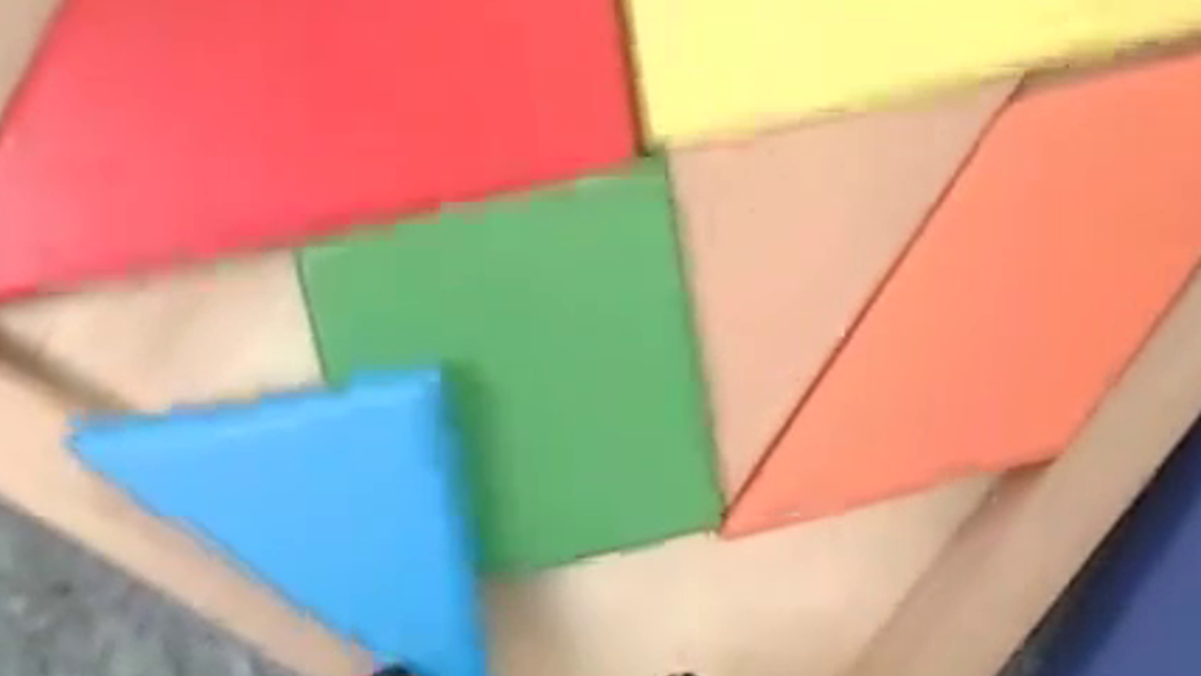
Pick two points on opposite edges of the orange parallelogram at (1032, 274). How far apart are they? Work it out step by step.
Actual size ≈ 2.6 cm
Edges: (936, 205), (1138, 351)
Size in pixels = √((1138 − 936)² + (351 − 205)²) = 249 px
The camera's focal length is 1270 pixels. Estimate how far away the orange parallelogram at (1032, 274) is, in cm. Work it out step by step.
Distance = focal length × actual size / size in pixels = 1270 × 2.6 / 249 = 13.3 cm
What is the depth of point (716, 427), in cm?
13.0
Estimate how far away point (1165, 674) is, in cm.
13.9
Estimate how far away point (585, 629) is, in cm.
13.8
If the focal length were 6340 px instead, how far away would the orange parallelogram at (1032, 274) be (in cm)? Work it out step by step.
Distance = focal length × actual size / size in pixels = 6340 × 2.6 / 249 = 66.2 cm
